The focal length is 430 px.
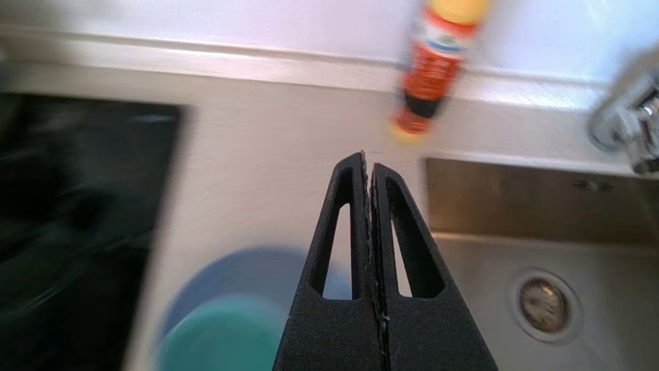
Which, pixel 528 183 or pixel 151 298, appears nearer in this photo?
pixel 151 298

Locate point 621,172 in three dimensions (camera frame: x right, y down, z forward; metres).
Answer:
(0.379, -0.017, 0.562)

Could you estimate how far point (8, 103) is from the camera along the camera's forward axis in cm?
49.5

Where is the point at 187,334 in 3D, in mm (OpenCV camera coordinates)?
(-130, 135, 388)

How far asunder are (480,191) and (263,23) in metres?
0.360

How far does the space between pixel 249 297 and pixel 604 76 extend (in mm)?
509

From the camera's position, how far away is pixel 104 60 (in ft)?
1.737

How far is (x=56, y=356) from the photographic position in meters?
0.374

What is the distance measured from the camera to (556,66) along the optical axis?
1.757 feet

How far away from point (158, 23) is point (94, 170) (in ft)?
0.594

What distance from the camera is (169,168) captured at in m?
0.480

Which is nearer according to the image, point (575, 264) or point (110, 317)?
point (110, 317)

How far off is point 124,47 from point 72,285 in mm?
282

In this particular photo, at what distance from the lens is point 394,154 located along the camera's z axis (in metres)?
0.531

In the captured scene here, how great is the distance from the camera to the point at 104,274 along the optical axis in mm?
413

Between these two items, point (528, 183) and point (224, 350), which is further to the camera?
point (528, 183)

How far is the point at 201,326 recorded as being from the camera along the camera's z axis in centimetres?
39.6

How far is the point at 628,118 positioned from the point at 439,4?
1.013 feet

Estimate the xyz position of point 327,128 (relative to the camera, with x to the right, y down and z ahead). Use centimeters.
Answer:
(-0.3, -7.0, 53.8)

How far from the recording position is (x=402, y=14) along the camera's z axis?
0.475m

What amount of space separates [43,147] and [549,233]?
28.60 inches
